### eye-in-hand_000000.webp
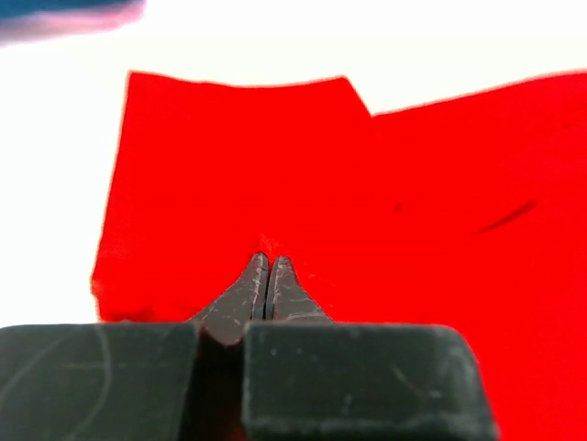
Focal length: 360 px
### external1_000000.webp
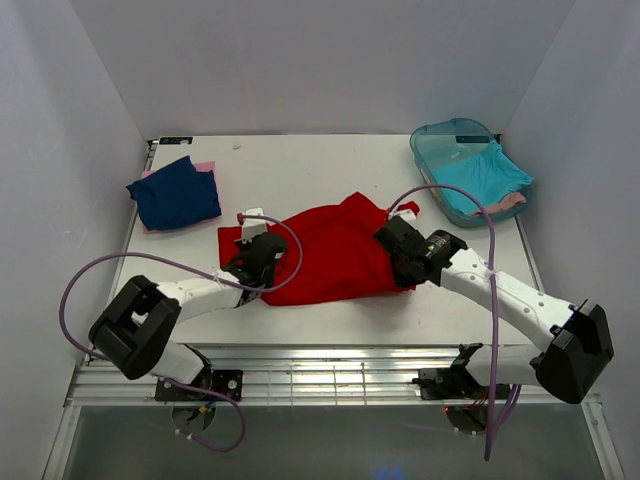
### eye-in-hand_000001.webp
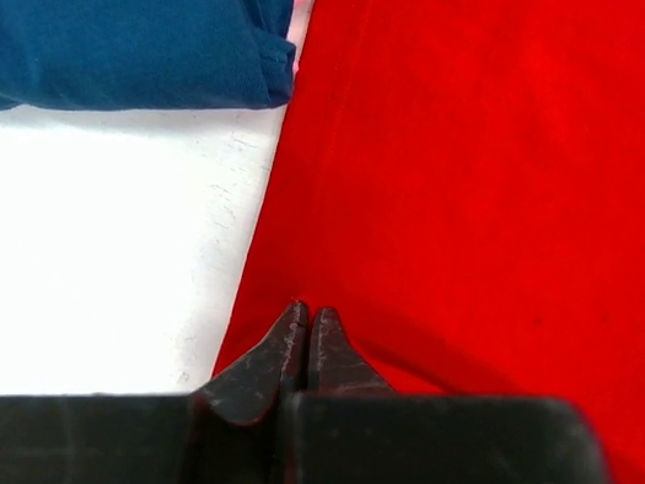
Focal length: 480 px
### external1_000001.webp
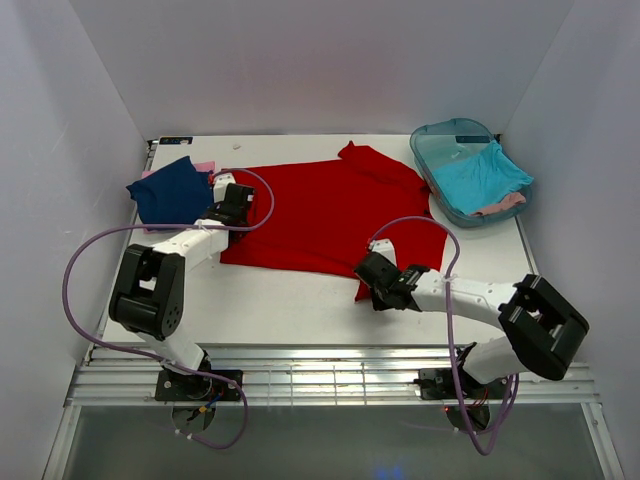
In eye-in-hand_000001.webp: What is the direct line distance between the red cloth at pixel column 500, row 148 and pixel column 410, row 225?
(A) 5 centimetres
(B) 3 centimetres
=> (A) 5 centimetres
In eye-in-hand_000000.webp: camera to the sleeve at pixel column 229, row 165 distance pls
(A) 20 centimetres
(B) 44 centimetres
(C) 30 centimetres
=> (A) 20 centimetres
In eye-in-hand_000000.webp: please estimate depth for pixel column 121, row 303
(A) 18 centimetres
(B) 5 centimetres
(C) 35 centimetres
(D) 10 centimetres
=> (A) 18 centimetres
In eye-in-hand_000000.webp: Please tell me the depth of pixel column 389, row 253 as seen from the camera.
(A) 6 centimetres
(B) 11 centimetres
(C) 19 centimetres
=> (C) 19 centimetres
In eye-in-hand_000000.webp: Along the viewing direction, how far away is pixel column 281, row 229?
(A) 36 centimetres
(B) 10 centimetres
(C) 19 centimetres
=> (C) 19 centimetres
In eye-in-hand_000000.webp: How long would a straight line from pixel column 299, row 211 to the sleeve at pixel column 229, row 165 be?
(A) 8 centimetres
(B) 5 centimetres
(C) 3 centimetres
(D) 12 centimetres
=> (B) 5 centimetres
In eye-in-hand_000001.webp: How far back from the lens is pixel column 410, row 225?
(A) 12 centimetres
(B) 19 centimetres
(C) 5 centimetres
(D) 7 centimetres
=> (B) 19 centimetres
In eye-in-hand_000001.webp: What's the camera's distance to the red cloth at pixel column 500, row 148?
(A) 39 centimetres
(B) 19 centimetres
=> (B) 19 centimetres
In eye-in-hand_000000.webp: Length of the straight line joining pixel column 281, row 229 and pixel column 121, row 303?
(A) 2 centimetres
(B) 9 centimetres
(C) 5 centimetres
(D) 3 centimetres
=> (B) 9 centimetres
